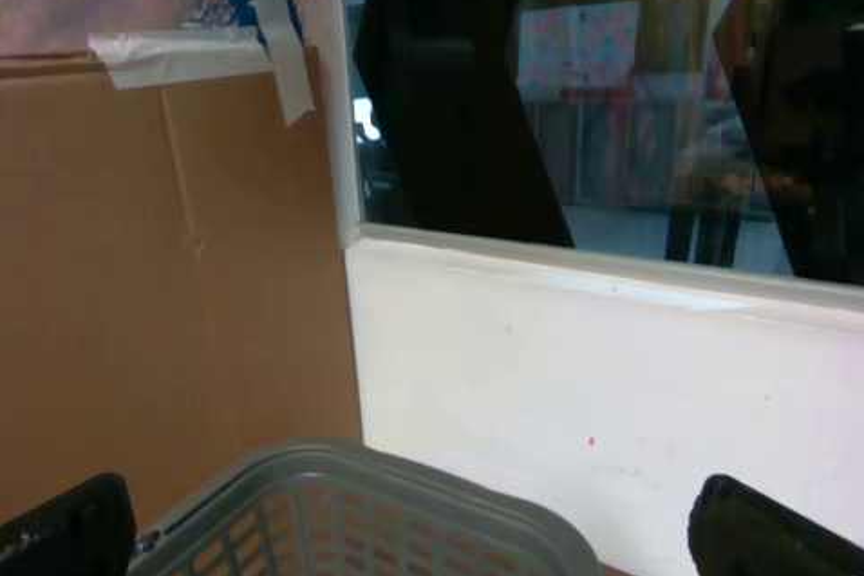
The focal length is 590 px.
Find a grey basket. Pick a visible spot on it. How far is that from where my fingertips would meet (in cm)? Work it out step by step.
Where the fingertips would meet: at (401, 508), depth: about 9.5 cm
Grey basket: at (333, 535), depth: about 51.8 cm
Ahead = object depth - fingertip depth = 51.8 - 9.5 = 42.3 cm
Right of the fingertips: about -6.5 cm
Down from the fingertips: about 17.4 cm
Distance = sqrt(ahead^2 + right^2 + down^2) = sqrt(42.3^2 + (-6.5)^2 + 17.4^2) = 46.2 cm
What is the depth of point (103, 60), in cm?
49.6
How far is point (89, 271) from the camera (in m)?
0.52
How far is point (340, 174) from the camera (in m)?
0.77
